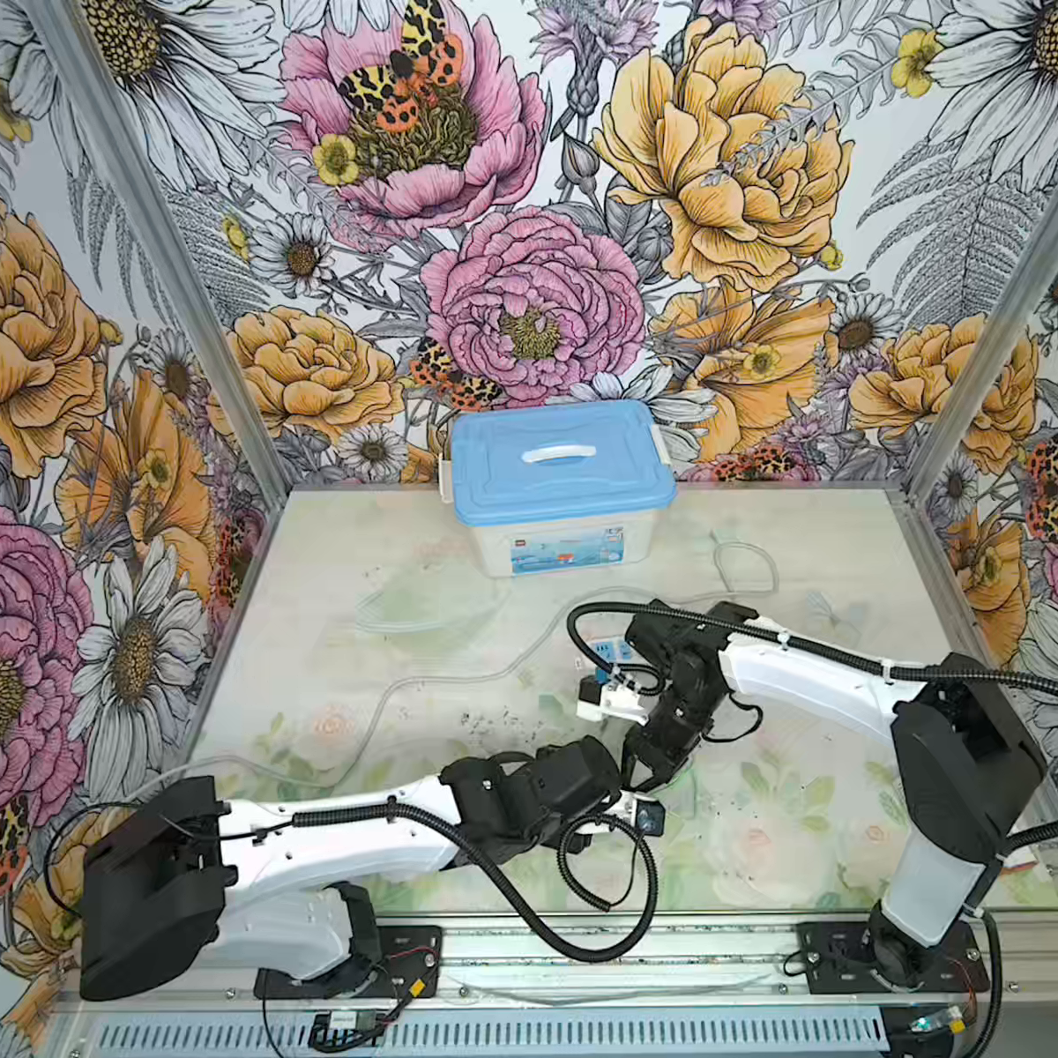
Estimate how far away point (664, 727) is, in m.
0.738
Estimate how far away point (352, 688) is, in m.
0.980
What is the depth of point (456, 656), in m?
1.015
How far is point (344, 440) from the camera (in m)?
1.203
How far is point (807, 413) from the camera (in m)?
1.165
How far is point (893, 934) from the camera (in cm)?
65.9
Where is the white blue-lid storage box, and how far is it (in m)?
(540, 488), 0.999 m
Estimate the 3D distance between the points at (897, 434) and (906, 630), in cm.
37.2
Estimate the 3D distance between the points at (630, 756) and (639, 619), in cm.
16.4
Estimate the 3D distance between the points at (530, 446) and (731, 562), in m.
0.392
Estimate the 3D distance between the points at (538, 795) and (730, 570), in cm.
62.2
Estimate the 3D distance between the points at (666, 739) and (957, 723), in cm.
29.5
